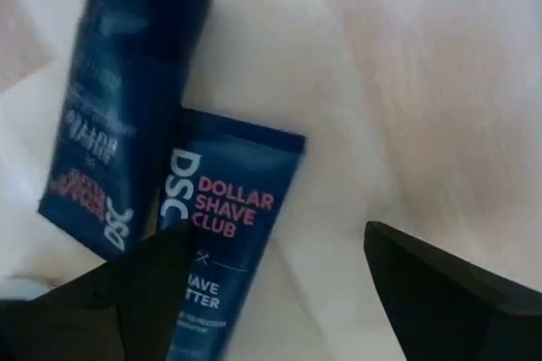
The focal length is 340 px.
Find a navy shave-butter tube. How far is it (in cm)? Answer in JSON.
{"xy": [140, 24], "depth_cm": 7.9}
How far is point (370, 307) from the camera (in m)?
0.121
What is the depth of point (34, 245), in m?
0.142
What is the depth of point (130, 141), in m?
0.094
